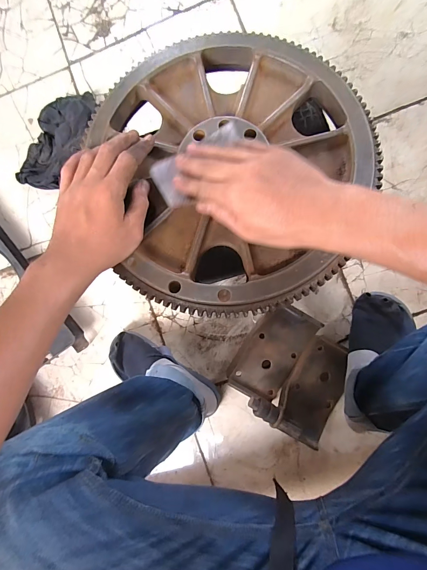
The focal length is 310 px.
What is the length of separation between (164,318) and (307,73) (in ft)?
1.645

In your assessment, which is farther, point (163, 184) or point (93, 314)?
point (93, 314)

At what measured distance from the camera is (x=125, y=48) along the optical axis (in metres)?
0.690

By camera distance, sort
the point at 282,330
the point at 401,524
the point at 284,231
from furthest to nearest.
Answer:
the point at 282,330, the point at 401,524, the point at 284,231

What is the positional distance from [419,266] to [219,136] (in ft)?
0.737

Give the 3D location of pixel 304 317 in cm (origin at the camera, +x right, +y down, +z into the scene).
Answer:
(17.5, 6.2, 59.1)

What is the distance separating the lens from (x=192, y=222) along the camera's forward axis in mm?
321

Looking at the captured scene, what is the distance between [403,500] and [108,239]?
384 millimetres

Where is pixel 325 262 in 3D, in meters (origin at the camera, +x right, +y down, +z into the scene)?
(0.109, -0.022, 0.296)

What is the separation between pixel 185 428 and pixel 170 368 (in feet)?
0.350

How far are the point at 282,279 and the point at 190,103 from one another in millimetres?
221

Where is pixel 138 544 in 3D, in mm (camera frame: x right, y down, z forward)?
(-62, 214, 253)

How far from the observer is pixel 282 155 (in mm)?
262

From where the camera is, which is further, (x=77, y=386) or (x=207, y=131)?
(x=77, y=386)

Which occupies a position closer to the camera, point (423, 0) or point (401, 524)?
point (401, 524)

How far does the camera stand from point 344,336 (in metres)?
0.629

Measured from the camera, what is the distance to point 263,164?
252mm

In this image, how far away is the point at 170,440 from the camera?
419 millimetres

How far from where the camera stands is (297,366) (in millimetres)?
622

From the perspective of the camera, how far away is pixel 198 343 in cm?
65.8

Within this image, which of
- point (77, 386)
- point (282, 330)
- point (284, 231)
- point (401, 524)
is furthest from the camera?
point (77, 386)

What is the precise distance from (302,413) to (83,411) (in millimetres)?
431

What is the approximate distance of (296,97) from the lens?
32.7 cm
